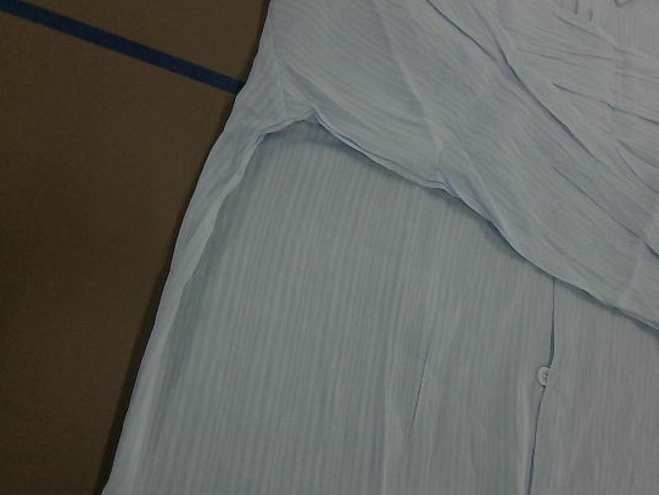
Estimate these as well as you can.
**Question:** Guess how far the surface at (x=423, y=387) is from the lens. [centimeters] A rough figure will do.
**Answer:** ~34 cm

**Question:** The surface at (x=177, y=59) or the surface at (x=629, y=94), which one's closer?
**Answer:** the surface at (x=177, y=59)

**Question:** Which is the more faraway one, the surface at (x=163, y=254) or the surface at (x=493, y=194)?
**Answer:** the surface at (x=493, y=194)

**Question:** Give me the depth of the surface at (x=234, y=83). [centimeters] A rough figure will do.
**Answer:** ~34 cm

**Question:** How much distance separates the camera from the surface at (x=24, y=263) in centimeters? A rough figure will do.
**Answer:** ~28 cm

